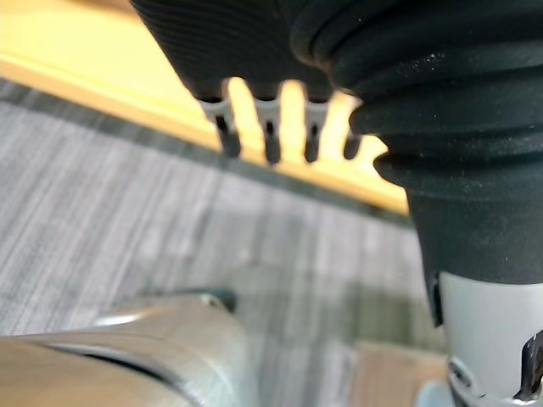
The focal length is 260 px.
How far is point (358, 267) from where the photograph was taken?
57.5 centimetres

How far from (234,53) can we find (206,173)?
495 millimetres

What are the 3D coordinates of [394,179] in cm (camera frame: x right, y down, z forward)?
(3.1, -0.8, 6.8)

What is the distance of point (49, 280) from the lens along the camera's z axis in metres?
0.432

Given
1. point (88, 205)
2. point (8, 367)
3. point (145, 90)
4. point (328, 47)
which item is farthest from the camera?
point (88, 205)

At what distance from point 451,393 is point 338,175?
358 mm

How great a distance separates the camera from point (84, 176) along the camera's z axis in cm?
49.4

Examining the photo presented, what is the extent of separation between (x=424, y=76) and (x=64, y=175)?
619mm

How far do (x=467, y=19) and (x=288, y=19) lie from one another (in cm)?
4.0

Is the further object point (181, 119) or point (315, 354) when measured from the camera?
point (315, 354)

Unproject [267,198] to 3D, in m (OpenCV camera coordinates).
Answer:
(-0.026, -0.027, 0.571)

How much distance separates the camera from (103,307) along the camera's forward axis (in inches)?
17.21

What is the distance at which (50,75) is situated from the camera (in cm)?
34.9

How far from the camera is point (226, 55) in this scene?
8.3 cm

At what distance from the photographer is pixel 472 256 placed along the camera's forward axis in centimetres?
6.3

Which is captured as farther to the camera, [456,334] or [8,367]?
[8,367]

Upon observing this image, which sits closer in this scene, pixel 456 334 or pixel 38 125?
pixel 456 334

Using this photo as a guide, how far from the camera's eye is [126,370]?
0.138 m

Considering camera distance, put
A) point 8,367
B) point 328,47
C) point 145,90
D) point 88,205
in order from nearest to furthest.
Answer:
point 328,47
point 8,367
point 145,90
point 88,205

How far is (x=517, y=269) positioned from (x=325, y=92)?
8.5cm

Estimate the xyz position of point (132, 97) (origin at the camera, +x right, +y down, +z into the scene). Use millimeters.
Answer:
(-208, -160, 365)

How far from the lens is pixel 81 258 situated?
0.453 meters

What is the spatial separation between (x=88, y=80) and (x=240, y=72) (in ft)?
1.265
